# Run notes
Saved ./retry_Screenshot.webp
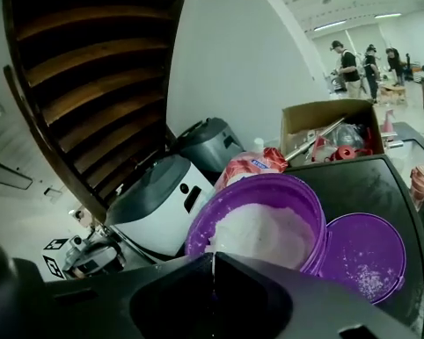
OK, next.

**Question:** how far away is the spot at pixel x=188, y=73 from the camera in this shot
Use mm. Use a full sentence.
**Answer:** The distance from the camera to the spot at pixel x=188, y=73 is 1223 mm.

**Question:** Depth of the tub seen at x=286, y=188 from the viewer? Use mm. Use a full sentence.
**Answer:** The distance from the camera to the tub seen at x=286, y=188 is 166 mm.

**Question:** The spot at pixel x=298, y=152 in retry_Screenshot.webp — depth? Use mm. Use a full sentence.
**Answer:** Measured from the camera, the spot at pixel x=298, y=152 in retry_Screenshot.webp is 583 mm away.

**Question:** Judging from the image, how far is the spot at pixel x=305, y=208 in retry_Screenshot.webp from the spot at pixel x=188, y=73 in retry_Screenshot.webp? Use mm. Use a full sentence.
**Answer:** A straight line from the spot at pixel x=305, y=208 in retry_Screenshot.webp to the spot at pixel x=188, y=73 in retry_Screenshot.webp would be 1541 mm long.

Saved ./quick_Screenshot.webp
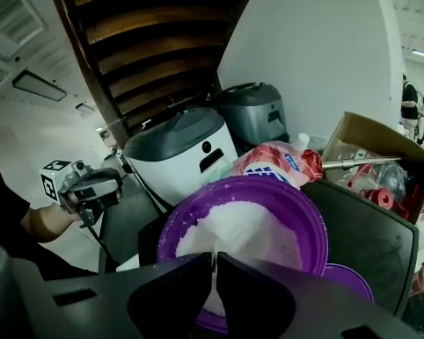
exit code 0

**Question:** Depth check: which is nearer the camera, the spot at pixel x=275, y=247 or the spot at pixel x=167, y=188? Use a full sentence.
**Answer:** Between the spot at pixel x=275, y=247 and the spot at pixel x=167, y=188, the one closer to the camera is the spot at pixel x=275, y=247.

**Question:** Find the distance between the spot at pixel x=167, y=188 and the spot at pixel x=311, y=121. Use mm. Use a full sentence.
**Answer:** Between the spot at pixel x=167, y=188 and the spot at pixel x=311, y=121, the distance is 1214 mm.

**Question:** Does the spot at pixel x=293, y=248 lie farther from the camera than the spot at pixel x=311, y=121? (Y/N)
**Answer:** N

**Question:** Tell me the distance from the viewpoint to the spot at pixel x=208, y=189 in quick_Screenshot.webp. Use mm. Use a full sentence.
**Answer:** Measured from the camera, the spot at pixel x=208, y=189 in quick_Screenshot.webp is 185 mm away.

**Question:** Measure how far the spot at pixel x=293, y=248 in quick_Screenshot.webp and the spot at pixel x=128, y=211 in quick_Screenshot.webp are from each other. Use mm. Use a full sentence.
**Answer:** Between the spot at pixel x=293, y=248 in quick_Screenshot.webp and the spot at pixel x=128, y=211 in quick_Screenshot.webp, the distance is 2353 mm.

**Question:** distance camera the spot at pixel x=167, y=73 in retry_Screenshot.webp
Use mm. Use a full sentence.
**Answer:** The camera depth at the spot at pixel x=167, y=73 in retry_Screenshot.webp is 1277 mm.

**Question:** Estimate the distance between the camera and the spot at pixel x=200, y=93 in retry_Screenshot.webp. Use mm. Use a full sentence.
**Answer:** The distance from the camera to the spot at pixel x=200, y=93 in retry_Screenshot.webp comes out to 1324 mm.

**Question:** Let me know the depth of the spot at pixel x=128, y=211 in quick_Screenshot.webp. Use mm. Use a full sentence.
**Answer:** The estimated depth of the spot at pixel x=128, y=211 in quick_Screenshot.webp from the camera is 1883 mm.

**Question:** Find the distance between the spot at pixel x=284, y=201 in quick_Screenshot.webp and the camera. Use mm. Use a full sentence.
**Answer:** The camera depth at the spot at pixel x=284, y=201 in quick_Screenshot.webp is 148 mm.

